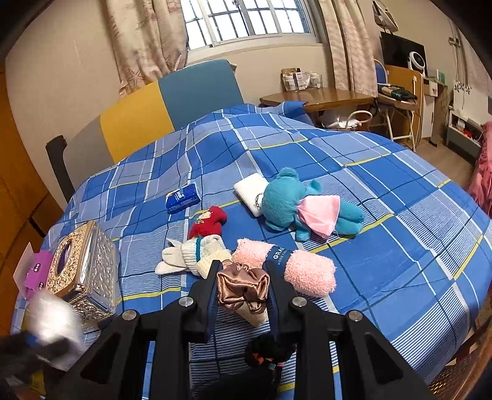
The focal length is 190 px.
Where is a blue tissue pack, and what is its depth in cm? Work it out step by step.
Location: (182, 198)
Edge pixels: (165, 206), (198, 191)
Size in the image = √((198 − 165)² + (206 − 191)²) = 36 px
True size ≈ 7.7 cm
Distance = focal length × true size ÷ size in the image = 190 × 7.7 ÷ 36 = 40.6 cm
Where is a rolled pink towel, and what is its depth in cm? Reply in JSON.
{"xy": [311, 271], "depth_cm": 17.8}
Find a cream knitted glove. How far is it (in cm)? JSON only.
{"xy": [191, 255], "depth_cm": 23.5}
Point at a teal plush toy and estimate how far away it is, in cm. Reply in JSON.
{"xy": [285, 200], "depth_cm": 25.9}
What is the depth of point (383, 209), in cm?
24.8
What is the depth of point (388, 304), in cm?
14.8
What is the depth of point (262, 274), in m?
0.11
